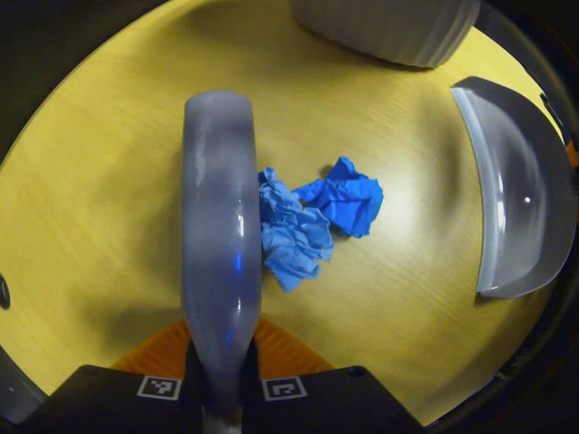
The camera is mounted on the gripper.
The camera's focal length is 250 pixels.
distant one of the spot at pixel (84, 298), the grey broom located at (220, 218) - the spot at pixel (84, 298)
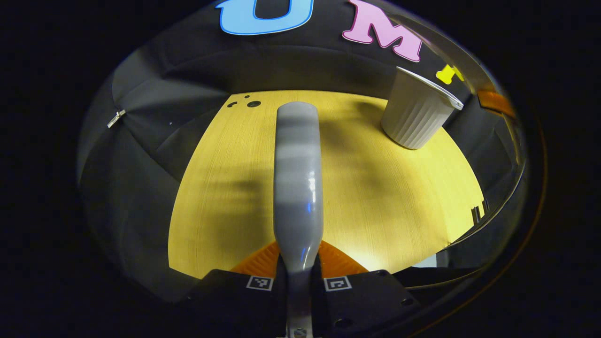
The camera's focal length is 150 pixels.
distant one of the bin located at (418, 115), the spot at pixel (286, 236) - the bin located at (418, 115)
